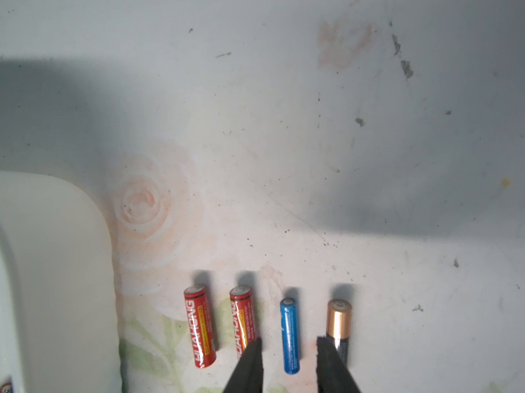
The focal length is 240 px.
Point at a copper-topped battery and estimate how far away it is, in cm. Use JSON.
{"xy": [338, 330], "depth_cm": 13.8}
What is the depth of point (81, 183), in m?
0.161
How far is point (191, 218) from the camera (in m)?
0.153
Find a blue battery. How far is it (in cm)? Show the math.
Location: (288, 306)
Edges: (287, 298), (292, 374)
Size in pixels = sqrt((292 - 287)^2 + (374 - 298)^2) = 76 px
Actual size: about 4.6 cm
Distance from the camera = focal length * actual size / size in pixels = 240 * 4.6 / 76 = 14.5 cm
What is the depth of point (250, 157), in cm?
14.2
